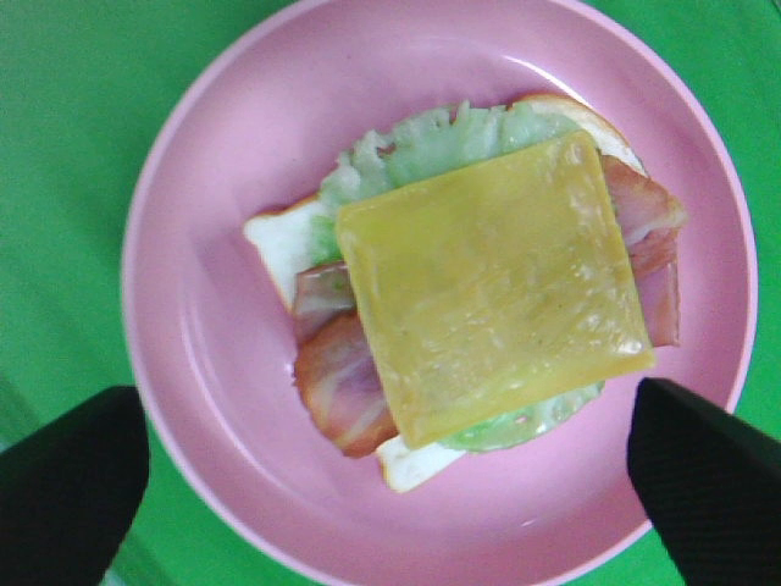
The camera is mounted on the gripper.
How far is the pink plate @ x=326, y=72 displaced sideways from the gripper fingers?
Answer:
19 millimetres left
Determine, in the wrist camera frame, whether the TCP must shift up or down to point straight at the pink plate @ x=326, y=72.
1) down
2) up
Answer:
2
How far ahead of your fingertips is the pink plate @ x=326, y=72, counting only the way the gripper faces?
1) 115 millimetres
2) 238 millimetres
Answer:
1
